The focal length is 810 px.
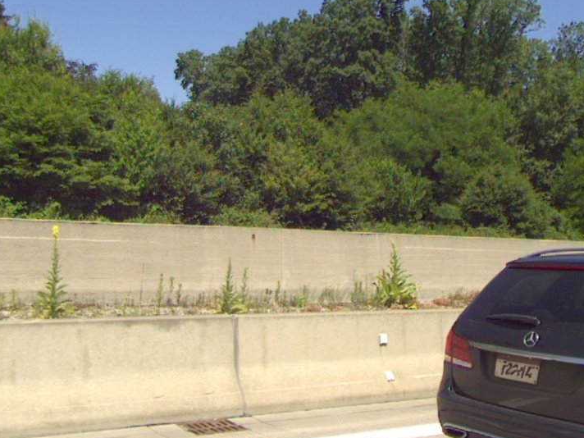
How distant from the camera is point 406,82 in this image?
57270mm

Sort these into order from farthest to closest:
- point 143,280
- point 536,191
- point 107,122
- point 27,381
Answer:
point 536,191
point 107,122
point 143,280
point 27,381

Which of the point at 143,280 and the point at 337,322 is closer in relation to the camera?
the point at 337,322

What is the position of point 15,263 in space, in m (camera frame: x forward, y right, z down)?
(8.29, -2.94, 0.45)

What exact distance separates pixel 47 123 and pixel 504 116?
3256cm

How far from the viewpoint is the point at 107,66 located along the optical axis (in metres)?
35.9

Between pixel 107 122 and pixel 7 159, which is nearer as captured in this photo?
pixel 7 159

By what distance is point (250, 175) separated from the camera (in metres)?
37.2

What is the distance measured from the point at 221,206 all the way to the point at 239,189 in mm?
2716

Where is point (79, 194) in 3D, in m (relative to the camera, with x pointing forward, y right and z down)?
(32.05, -8.66, -0.93)

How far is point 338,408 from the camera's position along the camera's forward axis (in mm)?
3038

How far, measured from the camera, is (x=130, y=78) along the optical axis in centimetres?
3728

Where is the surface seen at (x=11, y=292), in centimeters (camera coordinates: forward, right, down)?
(821, -294, 74)

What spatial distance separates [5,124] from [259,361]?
99.5 feet

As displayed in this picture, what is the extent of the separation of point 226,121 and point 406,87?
2293cm

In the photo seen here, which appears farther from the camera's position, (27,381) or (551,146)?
(551,146)

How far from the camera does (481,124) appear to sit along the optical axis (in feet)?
172

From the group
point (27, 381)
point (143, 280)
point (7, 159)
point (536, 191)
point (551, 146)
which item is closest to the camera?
point (27, 381)

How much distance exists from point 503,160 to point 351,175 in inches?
670

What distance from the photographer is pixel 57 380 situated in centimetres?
625

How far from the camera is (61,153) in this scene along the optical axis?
1213 inches

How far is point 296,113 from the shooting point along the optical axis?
131ft

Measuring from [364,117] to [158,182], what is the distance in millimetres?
33170
